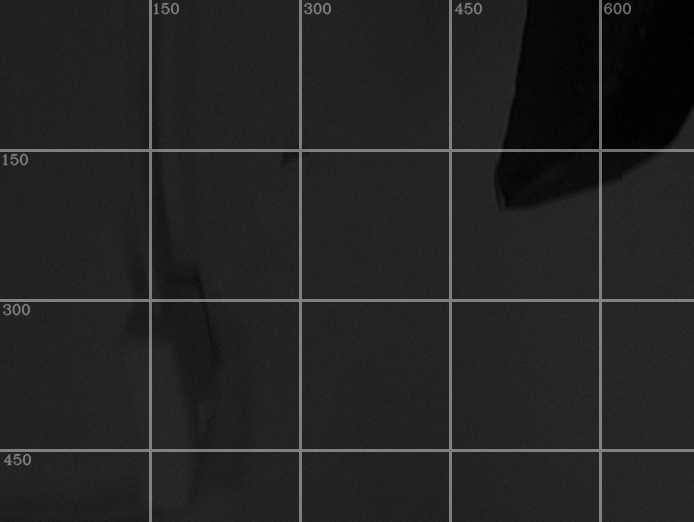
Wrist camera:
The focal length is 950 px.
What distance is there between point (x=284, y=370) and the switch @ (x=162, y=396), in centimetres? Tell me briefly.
About 3.6 cm, straight-line.

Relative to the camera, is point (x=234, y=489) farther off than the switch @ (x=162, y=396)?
yep

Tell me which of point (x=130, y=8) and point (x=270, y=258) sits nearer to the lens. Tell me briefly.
Point (x=130, y=8) is the nearer one.

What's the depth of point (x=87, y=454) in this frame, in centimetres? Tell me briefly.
It's 26.1 cm away.

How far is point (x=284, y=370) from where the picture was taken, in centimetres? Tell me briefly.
Roughly 23.4 cm from the viewpoint.

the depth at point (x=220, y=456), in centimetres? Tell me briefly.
Point (x=220, y=456) sits about 25.3 cm away.

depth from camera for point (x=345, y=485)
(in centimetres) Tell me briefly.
I'd say 25.1 cm.

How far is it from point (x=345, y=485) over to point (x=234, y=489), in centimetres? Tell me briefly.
About 3.1 cm.

